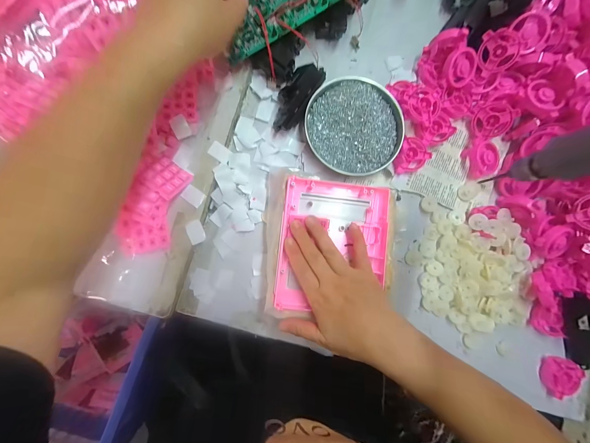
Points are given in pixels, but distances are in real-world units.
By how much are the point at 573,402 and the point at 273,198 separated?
1.737ft

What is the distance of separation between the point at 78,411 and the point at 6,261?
94.2cm

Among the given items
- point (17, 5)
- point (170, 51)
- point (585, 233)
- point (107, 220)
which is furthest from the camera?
point (585, 233)

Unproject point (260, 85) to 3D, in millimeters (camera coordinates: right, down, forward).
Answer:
(-49, -192, 373)

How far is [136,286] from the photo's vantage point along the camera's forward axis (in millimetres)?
330

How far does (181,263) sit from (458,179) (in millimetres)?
411

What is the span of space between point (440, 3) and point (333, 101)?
0.246 m

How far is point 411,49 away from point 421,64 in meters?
0.034

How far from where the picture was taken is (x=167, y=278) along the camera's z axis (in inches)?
13.27

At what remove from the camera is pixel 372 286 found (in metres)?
0.303

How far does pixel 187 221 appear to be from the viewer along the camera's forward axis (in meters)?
0.341

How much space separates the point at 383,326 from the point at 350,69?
0.354 meters

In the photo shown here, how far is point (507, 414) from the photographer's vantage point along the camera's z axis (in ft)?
0.839

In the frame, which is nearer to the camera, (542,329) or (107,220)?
(107,220)

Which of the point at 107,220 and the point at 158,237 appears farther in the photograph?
the point at 158,237

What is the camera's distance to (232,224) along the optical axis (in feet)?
1.182

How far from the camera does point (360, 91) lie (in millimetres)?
365

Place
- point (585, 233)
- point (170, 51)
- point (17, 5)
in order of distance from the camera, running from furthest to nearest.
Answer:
point (585, 233) → point (17, 5) → point (170, 51)

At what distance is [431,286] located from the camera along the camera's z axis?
37.4 cm

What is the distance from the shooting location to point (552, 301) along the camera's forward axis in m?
0.373

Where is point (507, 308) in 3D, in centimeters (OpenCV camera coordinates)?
(30.8, 12.6, 38.2)

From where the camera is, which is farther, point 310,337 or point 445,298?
point 445,298

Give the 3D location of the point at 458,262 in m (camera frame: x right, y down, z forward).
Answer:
(0.233, 0.058, 0.376)
